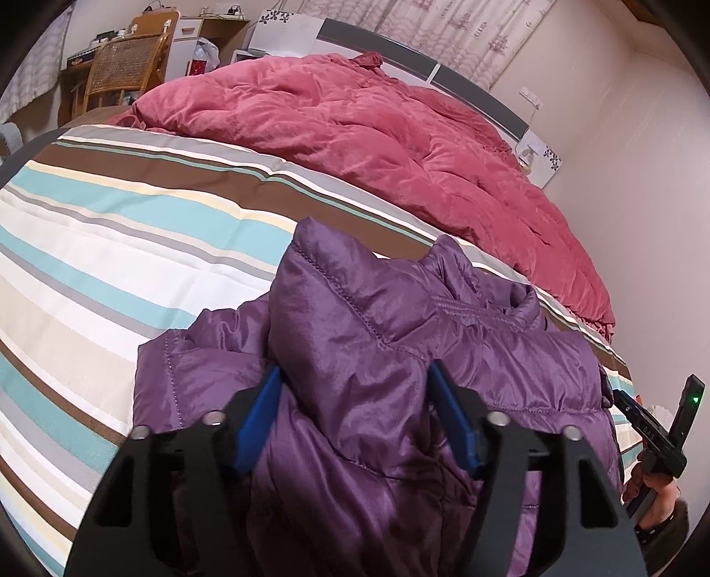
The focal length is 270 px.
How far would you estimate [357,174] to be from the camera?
1.425 ft

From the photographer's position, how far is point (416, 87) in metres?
1.490

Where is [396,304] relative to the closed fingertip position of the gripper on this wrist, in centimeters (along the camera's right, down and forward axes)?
(2.2, -3.2, 1.9)

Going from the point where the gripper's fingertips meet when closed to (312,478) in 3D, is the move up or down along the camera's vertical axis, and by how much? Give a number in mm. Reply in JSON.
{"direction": "down", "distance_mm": 40}

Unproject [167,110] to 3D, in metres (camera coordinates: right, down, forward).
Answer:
(-0.359, -0.361, 0.331)

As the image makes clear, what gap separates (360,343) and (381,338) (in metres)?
0.014

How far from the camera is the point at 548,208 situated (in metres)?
0.942

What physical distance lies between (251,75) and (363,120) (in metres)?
0.338

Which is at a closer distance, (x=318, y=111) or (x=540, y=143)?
(x=318, y=111)

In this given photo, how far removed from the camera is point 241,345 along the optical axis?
0.449 ft

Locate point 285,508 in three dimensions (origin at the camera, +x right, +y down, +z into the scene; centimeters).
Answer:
(-3.1, 9.0, 9.0)

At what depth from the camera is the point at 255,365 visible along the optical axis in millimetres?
129

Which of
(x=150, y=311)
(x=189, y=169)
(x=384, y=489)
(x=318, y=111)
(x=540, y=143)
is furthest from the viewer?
(x=540, y=143)

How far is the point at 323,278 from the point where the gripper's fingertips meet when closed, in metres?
0.050

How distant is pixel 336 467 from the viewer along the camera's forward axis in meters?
0.101

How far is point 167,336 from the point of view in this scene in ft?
0.396

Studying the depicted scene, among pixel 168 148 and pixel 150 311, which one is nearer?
pixel 150 311

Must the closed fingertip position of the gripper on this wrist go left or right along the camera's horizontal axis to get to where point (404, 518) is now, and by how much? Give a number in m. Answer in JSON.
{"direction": "right", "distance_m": 0.022}

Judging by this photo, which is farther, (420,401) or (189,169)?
(189,169)

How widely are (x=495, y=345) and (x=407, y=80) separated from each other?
7.424 ft

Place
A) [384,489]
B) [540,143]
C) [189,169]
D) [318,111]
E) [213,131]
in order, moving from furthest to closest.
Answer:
1. [540,143]
2. [318,111]
3. [213,131]
4. [189,169]
5. [384,489]

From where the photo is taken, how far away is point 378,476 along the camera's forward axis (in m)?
0.105

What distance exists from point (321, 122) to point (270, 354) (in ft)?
1.714

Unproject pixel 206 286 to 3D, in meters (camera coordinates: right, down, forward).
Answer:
(-0.109, -0.010, 0.178)

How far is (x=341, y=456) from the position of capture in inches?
4.16

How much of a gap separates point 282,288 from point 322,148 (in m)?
0.383

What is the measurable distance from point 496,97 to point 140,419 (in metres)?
2.729
